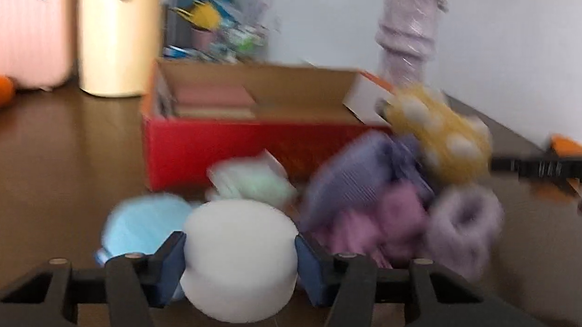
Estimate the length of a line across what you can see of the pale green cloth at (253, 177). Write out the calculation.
Real size ≈ 6.2 cm
Edge pixels: (208, 171), (291, 183)
Size in the image = √((291 − 208)² + (183 − 171)²) = 84 px
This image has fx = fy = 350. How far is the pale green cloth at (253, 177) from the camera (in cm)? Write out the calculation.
Distance from the camera = focal length × real size ÷ size in the image = 350 × 6.2 ÷ 84 = 25.8 cm
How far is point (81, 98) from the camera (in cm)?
51.7
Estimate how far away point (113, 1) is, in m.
0.459
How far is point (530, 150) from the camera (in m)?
0.510
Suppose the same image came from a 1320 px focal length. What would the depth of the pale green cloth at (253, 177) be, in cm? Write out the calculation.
Distance from the camera = focal length × real size ÷ size in the image = 1320 × 6.2 ÷ 84 = 97.4 cm
